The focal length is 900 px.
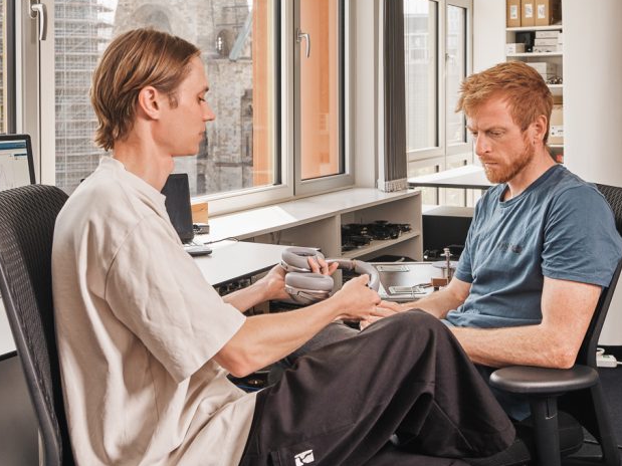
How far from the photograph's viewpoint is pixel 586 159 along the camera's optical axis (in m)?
4.37

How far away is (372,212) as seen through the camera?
18.2 ft

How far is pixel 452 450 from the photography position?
163 cm

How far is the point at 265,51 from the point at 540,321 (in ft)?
10.5

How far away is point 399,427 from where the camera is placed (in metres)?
1.65

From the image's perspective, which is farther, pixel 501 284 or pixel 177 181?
pixel 177 181

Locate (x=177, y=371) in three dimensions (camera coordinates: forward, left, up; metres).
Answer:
(1.36, 0.20, -0.21)

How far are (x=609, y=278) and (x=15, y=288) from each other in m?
1.29

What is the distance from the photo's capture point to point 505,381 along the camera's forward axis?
1754mm

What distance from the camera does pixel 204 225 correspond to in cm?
374

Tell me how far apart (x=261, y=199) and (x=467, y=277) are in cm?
247

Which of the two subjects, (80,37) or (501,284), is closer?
(501,284)

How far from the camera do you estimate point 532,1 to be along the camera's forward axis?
7640 millimetres

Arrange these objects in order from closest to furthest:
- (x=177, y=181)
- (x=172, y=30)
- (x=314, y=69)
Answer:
(x=177, y=181)
(x=172, y=30)
(x=314, y=69)

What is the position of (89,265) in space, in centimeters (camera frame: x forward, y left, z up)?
(135, 34, -5)

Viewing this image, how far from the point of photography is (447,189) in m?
7.79

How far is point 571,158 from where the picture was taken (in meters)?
4.43

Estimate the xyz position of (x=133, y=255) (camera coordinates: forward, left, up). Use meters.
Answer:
(1.34, 0.27, -0.03)

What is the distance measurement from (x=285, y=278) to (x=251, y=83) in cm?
304

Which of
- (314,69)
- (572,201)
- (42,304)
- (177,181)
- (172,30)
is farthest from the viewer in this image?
(314,69)

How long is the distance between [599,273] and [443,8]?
5.86 meters

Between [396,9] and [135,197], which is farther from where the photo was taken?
[396,9]

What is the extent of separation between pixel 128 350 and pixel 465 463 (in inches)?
26.4
